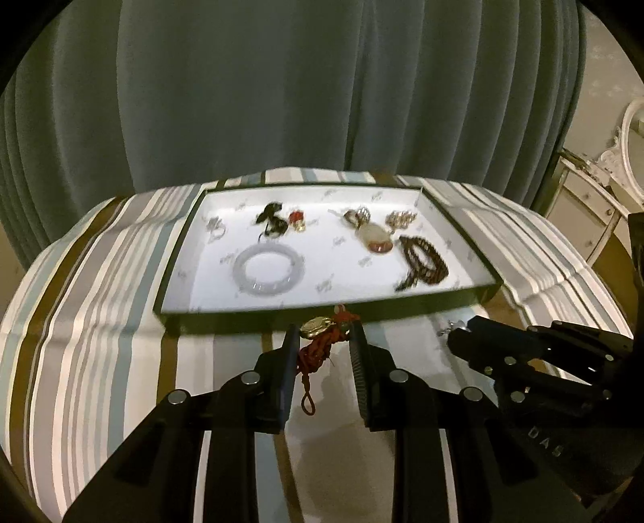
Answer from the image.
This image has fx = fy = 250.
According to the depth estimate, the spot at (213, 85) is 17 in from the camera.
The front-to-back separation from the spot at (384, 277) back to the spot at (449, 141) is 18 in.
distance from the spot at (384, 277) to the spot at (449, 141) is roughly 30 in
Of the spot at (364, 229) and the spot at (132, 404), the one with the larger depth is the spot at (364, 229).
